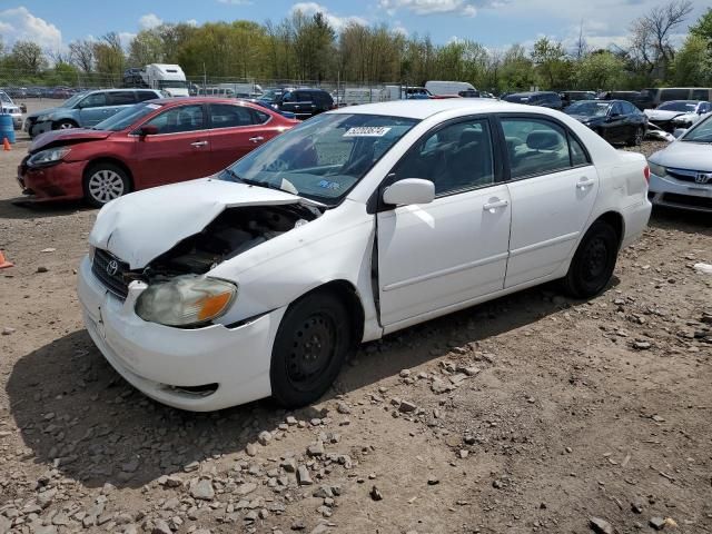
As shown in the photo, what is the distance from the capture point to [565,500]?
2.67 m

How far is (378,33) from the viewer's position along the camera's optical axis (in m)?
69.4

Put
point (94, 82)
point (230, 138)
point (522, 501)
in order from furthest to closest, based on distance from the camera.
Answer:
point (94, 82), point (230, 138), point (522, 501)

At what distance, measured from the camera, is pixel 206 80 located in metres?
38.6

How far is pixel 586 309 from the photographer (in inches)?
191

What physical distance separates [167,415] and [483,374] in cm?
194

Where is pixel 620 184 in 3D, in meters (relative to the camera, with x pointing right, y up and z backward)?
(2.19, 0.69, -4.90)

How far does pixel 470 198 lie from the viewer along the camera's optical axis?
388 cm

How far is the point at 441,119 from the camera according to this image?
153 inches

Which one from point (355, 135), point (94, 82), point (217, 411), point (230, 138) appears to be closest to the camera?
point (217, 411)

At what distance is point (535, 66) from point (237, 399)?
74637 millimetres

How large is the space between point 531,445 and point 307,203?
183 centimetres

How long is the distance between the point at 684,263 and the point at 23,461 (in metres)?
6.12

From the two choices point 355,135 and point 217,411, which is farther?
point 355,135

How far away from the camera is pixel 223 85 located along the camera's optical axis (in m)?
39.1

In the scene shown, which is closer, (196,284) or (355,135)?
(196,284)

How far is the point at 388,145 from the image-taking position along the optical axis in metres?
3.71

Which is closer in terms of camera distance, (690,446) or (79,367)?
(690,446)

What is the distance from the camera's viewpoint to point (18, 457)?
294cm

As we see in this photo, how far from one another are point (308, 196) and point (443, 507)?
191 cm

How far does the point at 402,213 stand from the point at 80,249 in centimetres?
430

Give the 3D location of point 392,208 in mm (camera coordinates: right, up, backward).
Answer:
(214, 346, -3500)

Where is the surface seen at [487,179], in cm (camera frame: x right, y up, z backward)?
(90, 60, -404)
